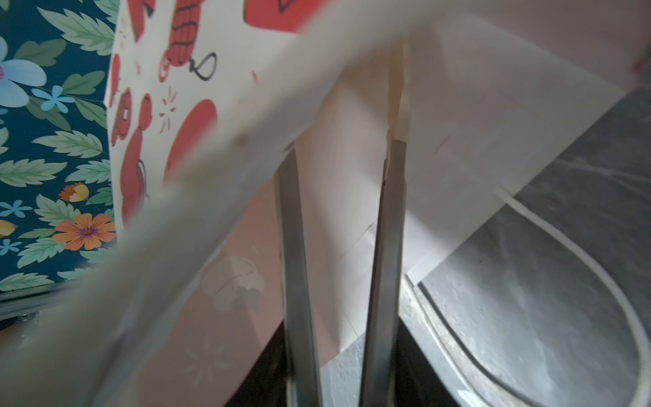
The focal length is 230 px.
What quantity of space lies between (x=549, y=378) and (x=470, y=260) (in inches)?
2.50

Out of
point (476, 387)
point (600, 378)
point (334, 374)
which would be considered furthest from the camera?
point (334, 374)

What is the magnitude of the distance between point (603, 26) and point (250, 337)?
26.6 centimetres

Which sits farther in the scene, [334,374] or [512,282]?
[334,374]

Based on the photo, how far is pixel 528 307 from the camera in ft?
0.401

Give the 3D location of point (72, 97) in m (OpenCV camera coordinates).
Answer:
(-0.414, -0.143, 0.353)

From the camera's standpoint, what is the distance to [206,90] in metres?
0.090

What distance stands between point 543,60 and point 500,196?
6.8 cm

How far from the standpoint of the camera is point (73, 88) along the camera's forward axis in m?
0.349

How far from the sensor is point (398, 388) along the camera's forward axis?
0.062 meters

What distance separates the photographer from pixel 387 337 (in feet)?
0.248

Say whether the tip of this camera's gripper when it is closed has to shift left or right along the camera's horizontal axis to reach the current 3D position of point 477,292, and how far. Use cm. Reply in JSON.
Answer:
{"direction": "right", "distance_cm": 8.2}

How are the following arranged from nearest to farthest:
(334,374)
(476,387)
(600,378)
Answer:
1. (600,378)
2. (476,387)
3. (334,374)

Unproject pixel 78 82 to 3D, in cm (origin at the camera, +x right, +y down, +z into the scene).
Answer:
(-40.1, -16.2, 34.8)

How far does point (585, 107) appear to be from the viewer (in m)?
0.108

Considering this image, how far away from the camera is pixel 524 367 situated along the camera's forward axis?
12.4 cm

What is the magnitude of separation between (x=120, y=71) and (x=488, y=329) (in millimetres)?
297

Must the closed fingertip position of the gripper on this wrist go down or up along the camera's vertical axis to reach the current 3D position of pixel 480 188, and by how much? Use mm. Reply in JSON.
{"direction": "up", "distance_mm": 55}

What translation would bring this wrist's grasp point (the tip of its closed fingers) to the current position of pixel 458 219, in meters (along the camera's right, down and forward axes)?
(0.073, -0.037, 0.045)

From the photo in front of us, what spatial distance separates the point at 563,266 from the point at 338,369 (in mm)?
174

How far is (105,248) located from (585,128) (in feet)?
2.497

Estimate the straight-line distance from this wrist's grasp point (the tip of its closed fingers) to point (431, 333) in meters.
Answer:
0.089

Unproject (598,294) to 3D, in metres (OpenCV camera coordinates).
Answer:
(0.122, 0.044, 0.108)

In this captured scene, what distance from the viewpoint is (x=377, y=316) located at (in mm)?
79

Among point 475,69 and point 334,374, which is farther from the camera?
point 334,374

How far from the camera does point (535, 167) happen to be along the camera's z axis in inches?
4.69

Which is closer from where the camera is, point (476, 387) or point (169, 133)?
point (169, 133)
